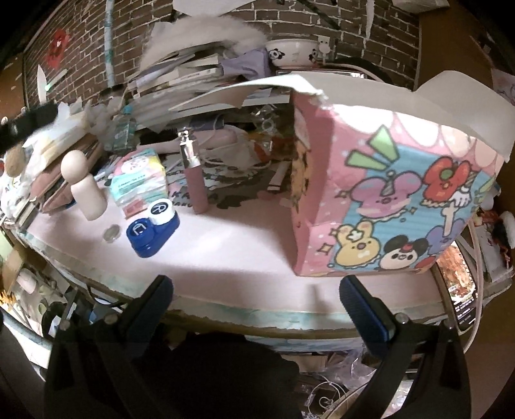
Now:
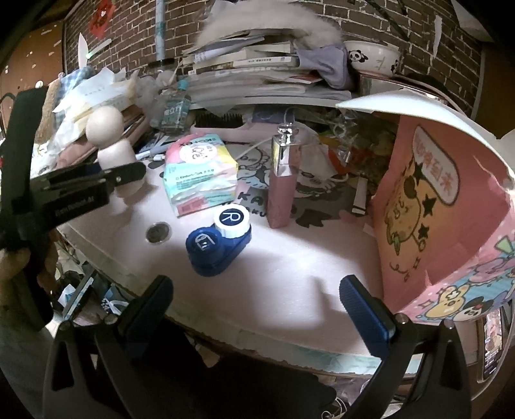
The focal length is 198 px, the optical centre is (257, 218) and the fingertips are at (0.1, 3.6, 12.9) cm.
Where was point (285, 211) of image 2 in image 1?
[202, 197]
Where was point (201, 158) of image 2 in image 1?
[136, 168]
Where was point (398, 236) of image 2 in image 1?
[295, 196]
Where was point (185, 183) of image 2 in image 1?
[125, 188]
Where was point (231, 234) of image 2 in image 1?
[160, 221]
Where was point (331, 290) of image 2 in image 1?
[243, 255]
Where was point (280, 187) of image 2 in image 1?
[190, 178]
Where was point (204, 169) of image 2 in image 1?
[138, 176]
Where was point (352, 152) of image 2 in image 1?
[273, 141]
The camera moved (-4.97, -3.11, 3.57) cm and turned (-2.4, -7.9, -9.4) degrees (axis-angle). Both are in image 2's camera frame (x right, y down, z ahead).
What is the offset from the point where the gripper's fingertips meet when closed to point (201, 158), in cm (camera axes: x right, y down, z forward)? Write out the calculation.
In image 1: (136, 168)
Lens distortion: too large to triangulate
Estimated depth ≈ 17.3 cm
Right of the camera ≈ -5.3 cm
Down from the camera ≈ -5.6 cm
Offset = (right, down, depth) - fingertips = (-5.3, -5.6, 17.3) - (0.1, 3.6, 12.9) = (-5.4, -9.2, 4.4) cm
Between the fingers? no
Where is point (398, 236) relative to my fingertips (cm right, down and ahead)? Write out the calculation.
In image 1: (295, 196)
Lens distortion: too large to triangulate
Estimated depth ≈ 12.4 cm
Right of the camera ≈ 10.9 cm
Down from the camera ≈ 1.4 cm
Offset = (right, down, depth) - fingertips = (10.9, 1.4, 12.4) - (0.1, 3.6, 12.9) = (10.8, -2.2, -0.5) cm
Between the fingers? no
